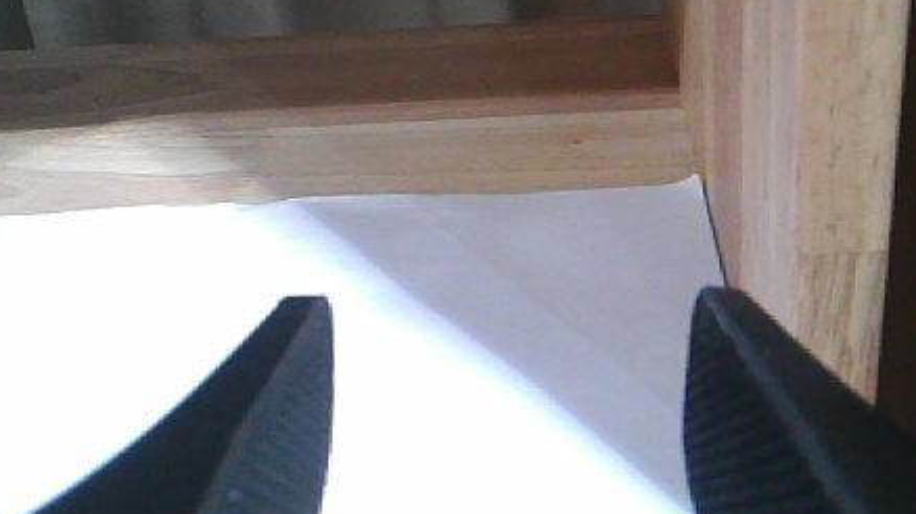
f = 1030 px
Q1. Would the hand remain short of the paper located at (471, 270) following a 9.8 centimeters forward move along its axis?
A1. yep

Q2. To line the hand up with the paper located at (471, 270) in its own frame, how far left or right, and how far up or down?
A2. left: 0.9 centimeters; down: 7.9 centimeters

